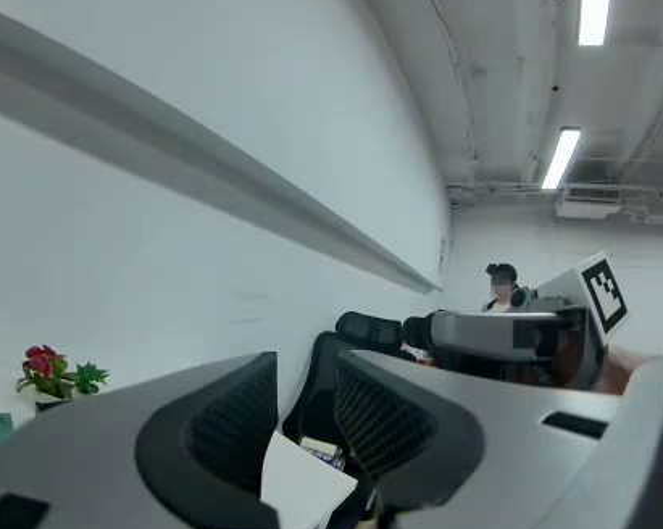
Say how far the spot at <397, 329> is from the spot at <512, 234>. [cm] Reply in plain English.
The distance separating the spot at <397, 329> and the spot at <512, 234> is roughly 462.4 centimeters.
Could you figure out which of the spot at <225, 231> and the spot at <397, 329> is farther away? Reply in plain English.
Between the spot at <225, 231> and the spot at <397, 329>, the one lying at greater depth is the spot at <397, 329>.
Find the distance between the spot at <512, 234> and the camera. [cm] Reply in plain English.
The range from the camera to the spot at <512, 234> is 433.9 centimeters.
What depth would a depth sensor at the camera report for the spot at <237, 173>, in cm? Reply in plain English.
Along the camera's viewing axis, the spot at <237, 173> is 75.5 centimeters out.
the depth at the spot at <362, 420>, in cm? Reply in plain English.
The spot at <362, 420> has a depth from the camera of 9.3 centimeters.
